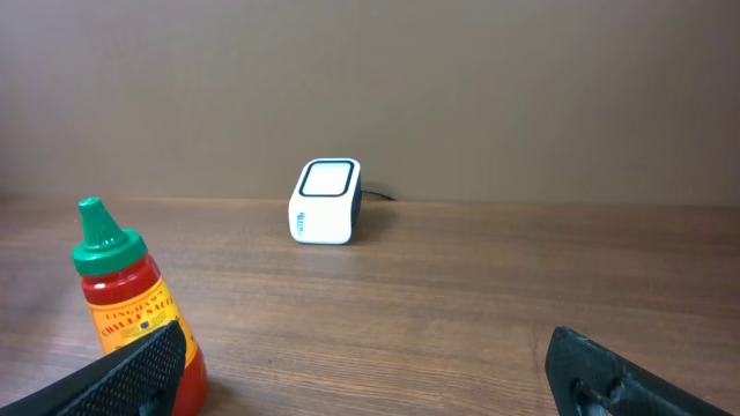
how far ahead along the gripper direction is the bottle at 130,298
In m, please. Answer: About 0.119 m.
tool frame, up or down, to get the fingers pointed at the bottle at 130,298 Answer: You'd move down.
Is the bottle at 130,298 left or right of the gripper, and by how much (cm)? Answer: It comes to 15.2 cm to the left.
